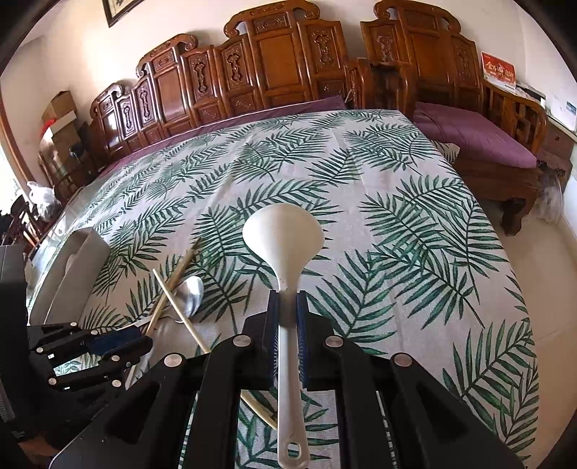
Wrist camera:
[INFO] white rice paddle pixel: (x=283, y=231)
